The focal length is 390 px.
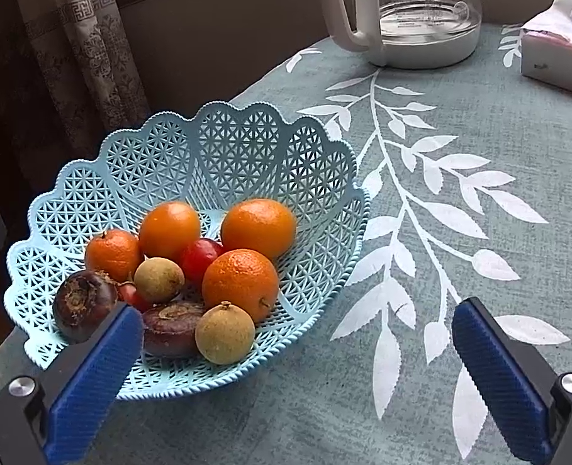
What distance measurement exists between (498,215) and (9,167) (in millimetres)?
1738

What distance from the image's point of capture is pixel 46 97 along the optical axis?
42.18 inches

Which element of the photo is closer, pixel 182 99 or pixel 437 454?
pixel 437 454

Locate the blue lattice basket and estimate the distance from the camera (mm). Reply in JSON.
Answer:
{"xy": [200, 168], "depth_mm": 285}

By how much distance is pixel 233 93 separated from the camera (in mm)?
845

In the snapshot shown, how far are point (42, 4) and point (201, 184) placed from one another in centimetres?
93.0

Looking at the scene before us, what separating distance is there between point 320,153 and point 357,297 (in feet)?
0.305

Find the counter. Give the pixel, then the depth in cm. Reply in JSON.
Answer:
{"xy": [552, 255], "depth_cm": 18.4}

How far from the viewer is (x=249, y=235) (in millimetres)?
213

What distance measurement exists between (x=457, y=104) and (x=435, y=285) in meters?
0.185

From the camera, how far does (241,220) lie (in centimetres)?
21.5

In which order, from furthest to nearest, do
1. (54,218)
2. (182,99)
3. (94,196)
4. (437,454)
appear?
(182,99) → (94,196) → (54,218) → (437,454)

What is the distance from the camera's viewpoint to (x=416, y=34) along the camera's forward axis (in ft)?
1.174

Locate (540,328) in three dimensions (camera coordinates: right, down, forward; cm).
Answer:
(12.6, 5.1, 16.0)

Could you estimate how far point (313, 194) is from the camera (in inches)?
9.49

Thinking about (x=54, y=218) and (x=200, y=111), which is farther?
(x=200, y=111)

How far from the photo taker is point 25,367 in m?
0.209

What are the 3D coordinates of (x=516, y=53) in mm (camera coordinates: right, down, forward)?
(261, -196, 348)

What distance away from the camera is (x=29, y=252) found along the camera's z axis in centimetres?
20.7
